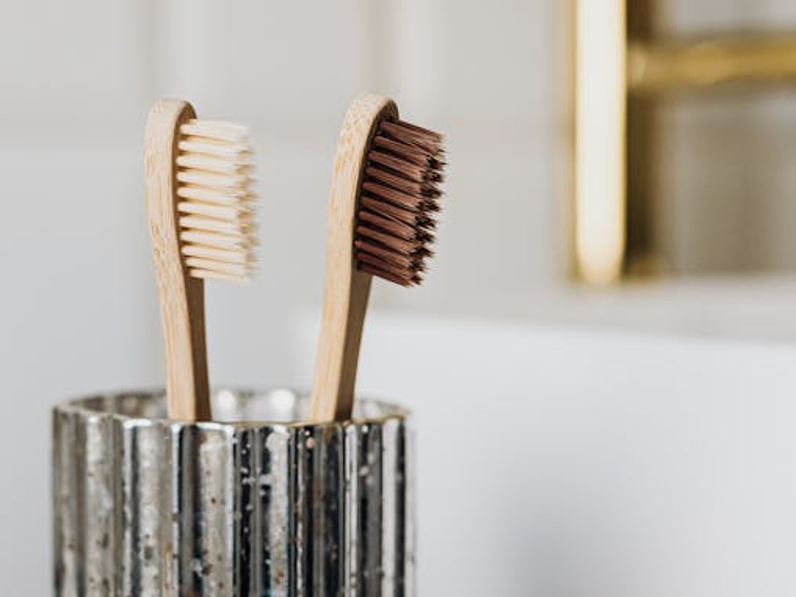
I'd like the distance from the camera to the wooden toothbrush handle seen at (343, 270). No need to be exact. Reply in plain English.
Looking through the camera, the wooden toothbrush handle seen at (343, 270) is about 0.50 metres away.
Estimate the camera's range to the toothbrush with white bristle seen at (195, 234). No need to be exact. Reply in plain English.
Relative to the camera, the toothbrush with white bristle seen at (195, 234) sits at a depth of 0.50 metres.
What's the distance between the wooden toothbrush handle seen at (343, 270) and the toothbrush with white bristle seen at (195, 234)? No need to be exact. Reply in plain English.
Going straight from the wooden toothbrush handle seen at (343, 270) to the toothbrush with white bristle seen at (195, 234) covers 0.03 metres.
